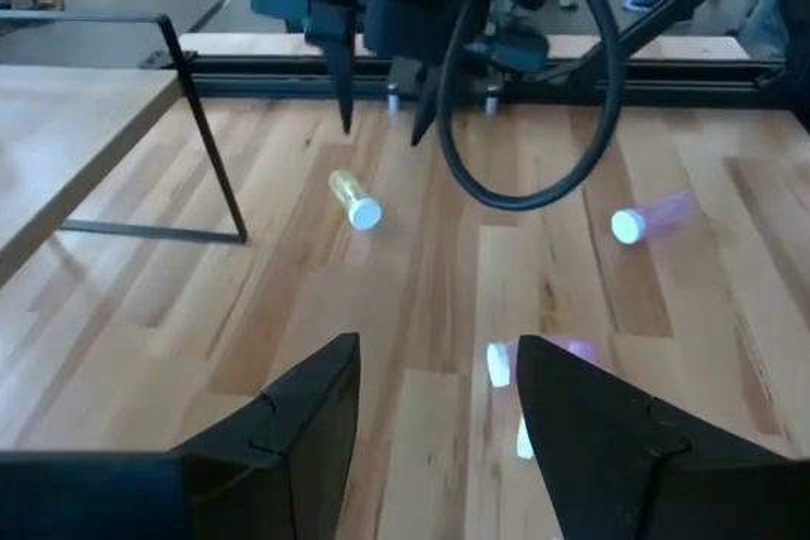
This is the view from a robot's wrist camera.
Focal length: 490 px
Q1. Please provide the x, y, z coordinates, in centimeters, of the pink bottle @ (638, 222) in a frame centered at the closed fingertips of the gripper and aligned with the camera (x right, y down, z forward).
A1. [16.6, -5.8, 25.4]

